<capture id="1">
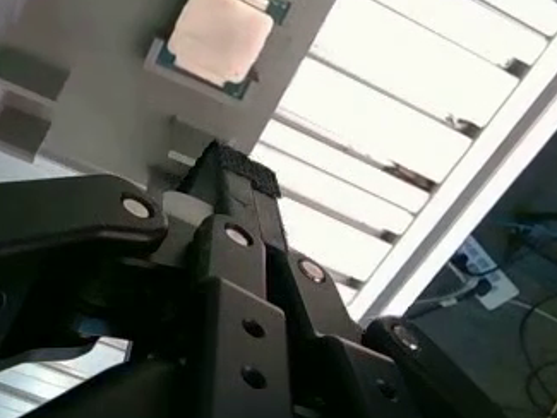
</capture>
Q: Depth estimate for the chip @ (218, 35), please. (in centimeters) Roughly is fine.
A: 33 cm
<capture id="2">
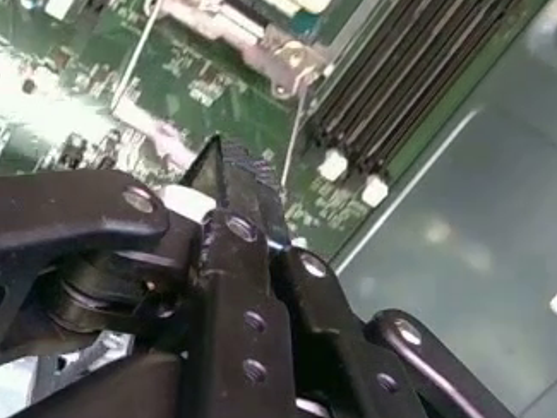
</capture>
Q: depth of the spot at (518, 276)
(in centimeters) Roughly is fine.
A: 21 cm
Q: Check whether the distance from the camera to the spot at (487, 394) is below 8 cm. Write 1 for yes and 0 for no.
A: 0
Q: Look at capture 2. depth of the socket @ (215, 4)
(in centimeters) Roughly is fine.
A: 24 cm
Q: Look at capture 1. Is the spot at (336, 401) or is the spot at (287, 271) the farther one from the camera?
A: The spot at (287, 271)
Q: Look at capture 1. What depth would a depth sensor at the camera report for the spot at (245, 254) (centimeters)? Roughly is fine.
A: 12 cm
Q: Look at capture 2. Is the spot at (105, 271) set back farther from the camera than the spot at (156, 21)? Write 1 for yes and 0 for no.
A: 0
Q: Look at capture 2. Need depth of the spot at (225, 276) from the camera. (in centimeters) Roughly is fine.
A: 10 cm
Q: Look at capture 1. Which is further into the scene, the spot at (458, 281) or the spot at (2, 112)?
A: The spot at (458, 281)
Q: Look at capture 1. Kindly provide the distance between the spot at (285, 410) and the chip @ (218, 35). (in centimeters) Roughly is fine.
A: 27 cm
